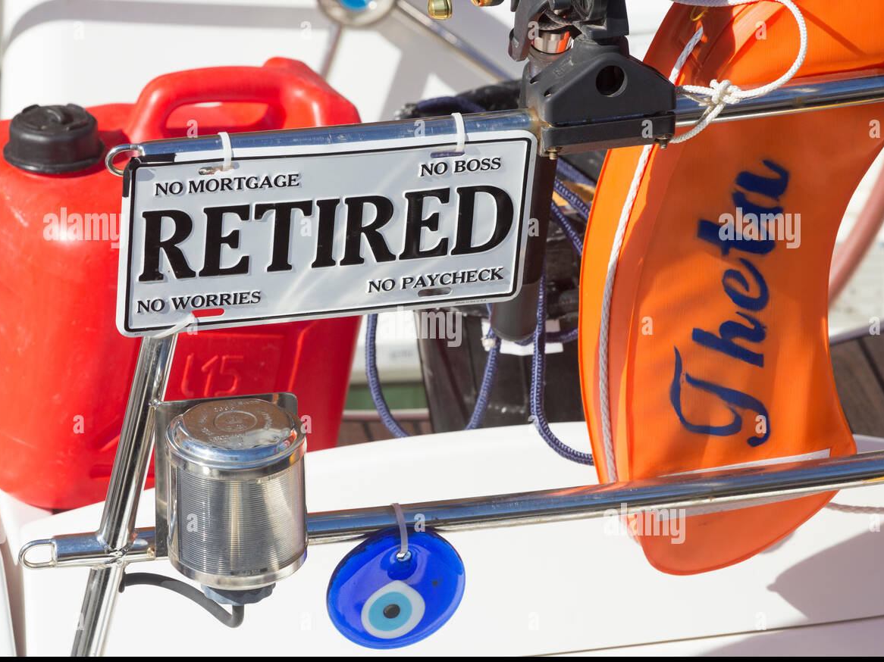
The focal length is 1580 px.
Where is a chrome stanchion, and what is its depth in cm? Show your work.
Position in the image: (125, 491)
Endpoints: (86, 654), (161, 338)
Size in pixels = √((161 - 86)² + (654 - 338)²) = 325 px
True size ≈ 22.9 cm
Distance from the camera = focal length · true size / size in pixels = 1580 · 22.9 / 325 = 111.3 cm
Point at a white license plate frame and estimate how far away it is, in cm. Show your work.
Position in the image: (302, 245)
Endpoints: (122, 253), (528, 206)
Size in pixels = √((528 - 122)² + (253 - 206)²) = 409 px
True size ≈ 27.4 cm
Distance from the camera = focal length · true size / size in pixels = 1580 · 27.4 / 409 = 105.8 cm
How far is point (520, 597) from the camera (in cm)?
147.1
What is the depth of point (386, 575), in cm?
118.1
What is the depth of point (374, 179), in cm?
105.8
